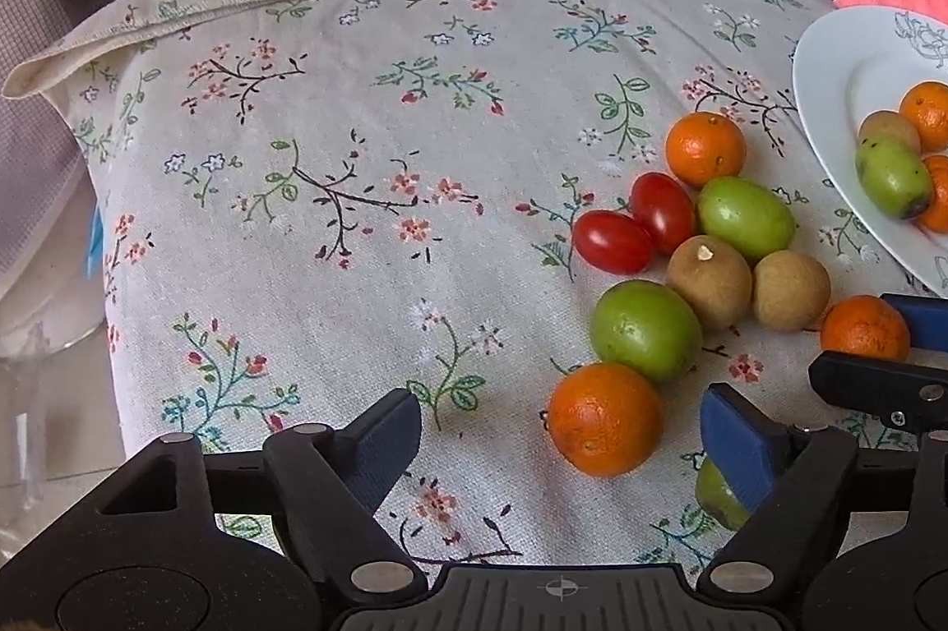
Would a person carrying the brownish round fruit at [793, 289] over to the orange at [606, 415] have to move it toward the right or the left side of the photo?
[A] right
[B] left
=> B
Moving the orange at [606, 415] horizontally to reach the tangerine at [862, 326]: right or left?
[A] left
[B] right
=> B
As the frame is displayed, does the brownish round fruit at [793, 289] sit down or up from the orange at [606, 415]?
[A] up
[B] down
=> A
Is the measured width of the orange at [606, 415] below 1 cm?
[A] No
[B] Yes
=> A
